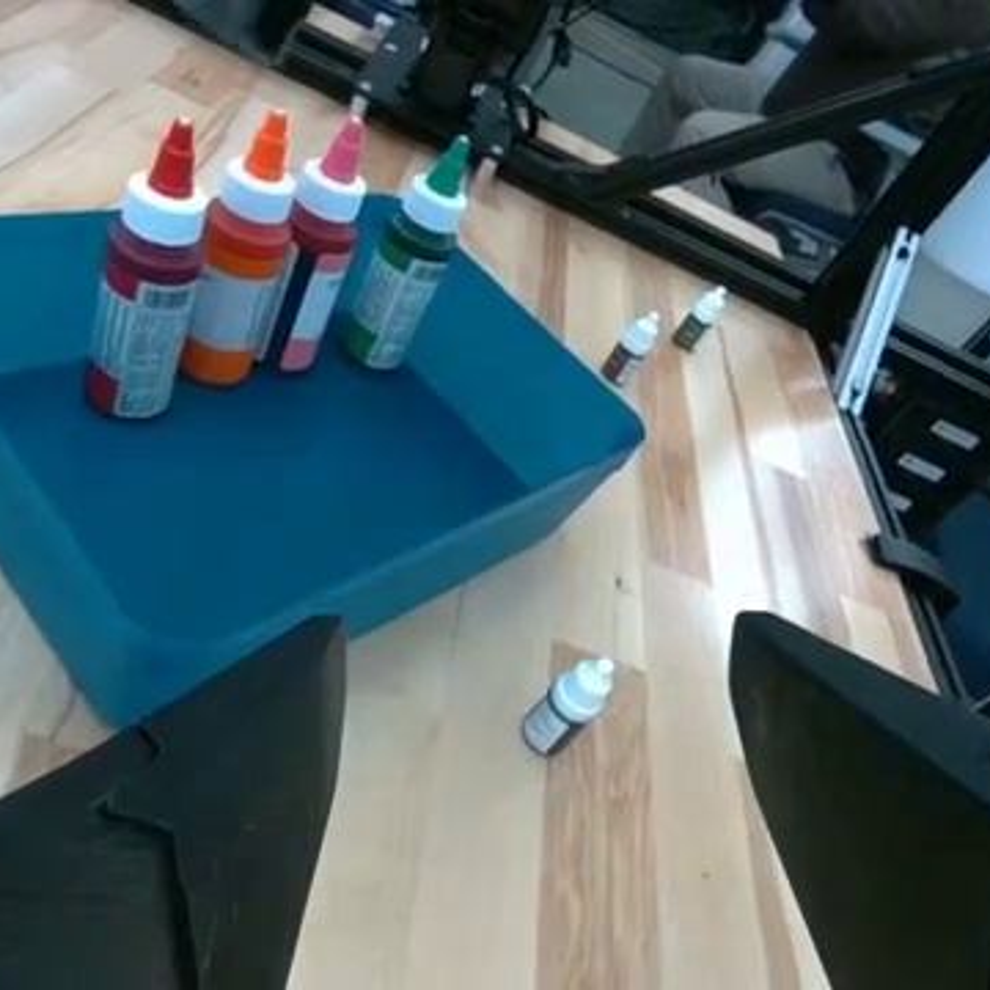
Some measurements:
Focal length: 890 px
If the tray seen at 323,493 were shoved to the left across the picture, would it head toward the edge or the middle?
(A) the edge
(B) the middle
Answer: A
After flipping this image so top swaps with bottom, is the tray seen at 323,493 on the left or right?
(A) left
(B) right
Answer: A
